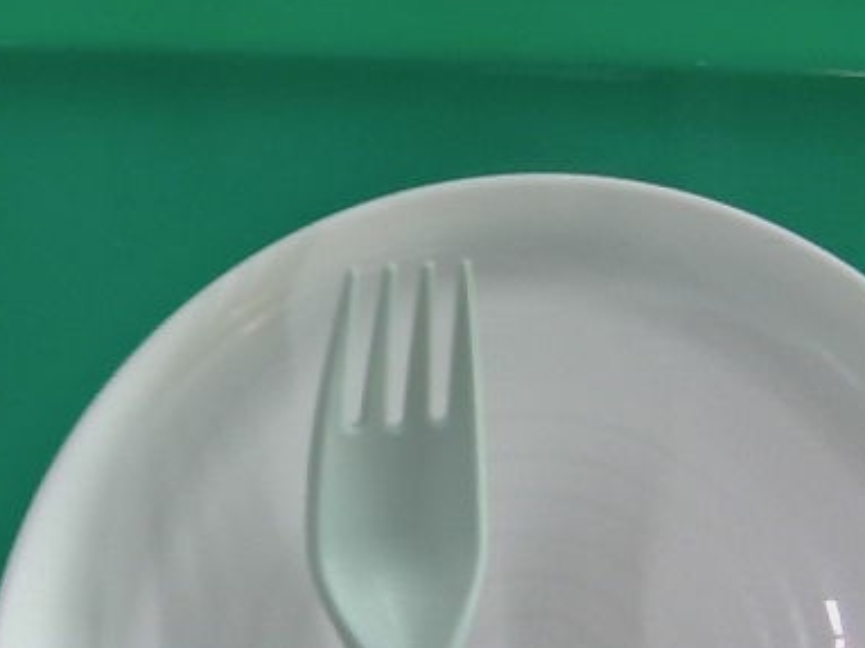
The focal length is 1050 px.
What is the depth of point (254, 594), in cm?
18.0
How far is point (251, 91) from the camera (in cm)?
19.3
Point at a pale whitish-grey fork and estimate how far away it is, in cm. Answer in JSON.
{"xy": [394, 477], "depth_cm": 15.9}
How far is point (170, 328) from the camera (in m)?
0.174
